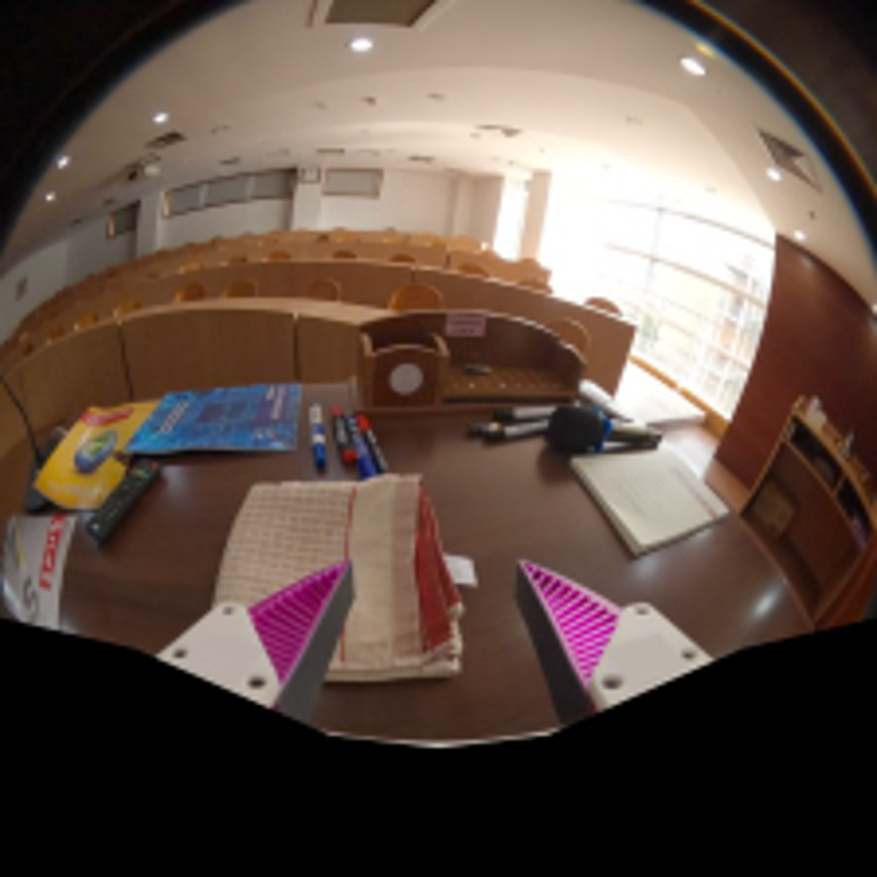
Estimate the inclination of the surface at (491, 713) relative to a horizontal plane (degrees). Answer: 0°
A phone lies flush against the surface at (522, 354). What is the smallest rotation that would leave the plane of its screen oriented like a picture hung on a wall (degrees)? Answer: 6°
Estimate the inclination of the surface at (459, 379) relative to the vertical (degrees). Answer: 81°
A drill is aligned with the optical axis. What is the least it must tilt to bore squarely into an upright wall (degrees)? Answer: 33°
